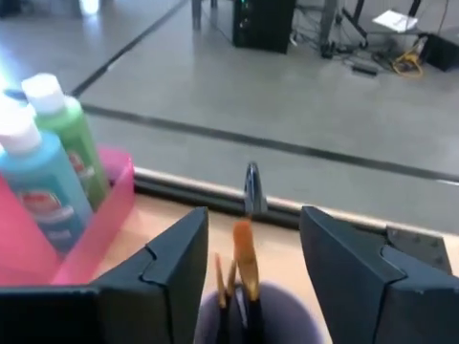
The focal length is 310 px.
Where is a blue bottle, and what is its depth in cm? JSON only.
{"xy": [30, 161], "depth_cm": 23.5}
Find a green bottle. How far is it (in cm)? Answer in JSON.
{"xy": [59, 118], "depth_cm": 27.0}
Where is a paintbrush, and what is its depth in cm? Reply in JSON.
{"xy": [245, 254], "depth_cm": 16.6}
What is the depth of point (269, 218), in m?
0.360
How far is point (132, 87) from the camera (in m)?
2.133
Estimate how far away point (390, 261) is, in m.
0.068
